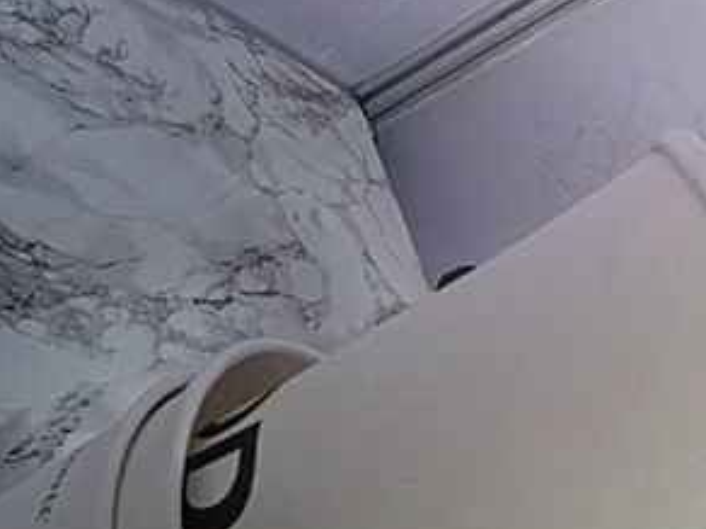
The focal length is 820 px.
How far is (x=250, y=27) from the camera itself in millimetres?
574

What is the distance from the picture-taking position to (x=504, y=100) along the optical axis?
0.701 metres

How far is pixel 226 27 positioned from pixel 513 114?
282 millimetres

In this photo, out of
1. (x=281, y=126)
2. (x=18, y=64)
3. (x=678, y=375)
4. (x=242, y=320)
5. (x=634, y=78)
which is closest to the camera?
(x=678, y=375)

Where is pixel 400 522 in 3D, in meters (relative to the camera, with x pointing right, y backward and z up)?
(0.006, -0.097, -0.032)

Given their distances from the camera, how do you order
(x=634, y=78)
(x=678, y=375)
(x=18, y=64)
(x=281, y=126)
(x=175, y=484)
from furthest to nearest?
(x=634, y=78), (x=281, y=126), (x=18, y=64), (x=175, y=484), (x=678, y=375)

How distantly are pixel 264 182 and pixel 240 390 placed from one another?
0.337 m

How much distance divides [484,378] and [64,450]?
0.659ft

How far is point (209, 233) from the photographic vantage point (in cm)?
39.6

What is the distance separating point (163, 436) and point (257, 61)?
17.72 inches

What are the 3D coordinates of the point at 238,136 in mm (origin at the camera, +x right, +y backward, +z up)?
(-66, -467, 75)

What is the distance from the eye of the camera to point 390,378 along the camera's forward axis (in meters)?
0.109

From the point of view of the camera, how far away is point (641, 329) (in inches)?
3.49

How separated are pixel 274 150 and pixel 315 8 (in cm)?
17.1

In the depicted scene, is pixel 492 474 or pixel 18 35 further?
pixel 18 35

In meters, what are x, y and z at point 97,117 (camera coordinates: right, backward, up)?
(-0.116, -0.358, 0.069)

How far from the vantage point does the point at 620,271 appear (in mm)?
93

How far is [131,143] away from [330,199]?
7.48 inches

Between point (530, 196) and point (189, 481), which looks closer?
point (189, 481)

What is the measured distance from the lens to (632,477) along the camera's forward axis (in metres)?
0.085

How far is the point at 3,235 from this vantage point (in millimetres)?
275

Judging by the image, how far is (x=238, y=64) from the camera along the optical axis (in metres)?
0.514

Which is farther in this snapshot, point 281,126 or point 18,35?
point 281,126
